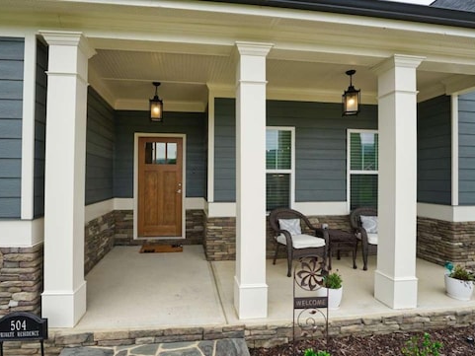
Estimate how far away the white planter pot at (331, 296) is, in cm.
256.6
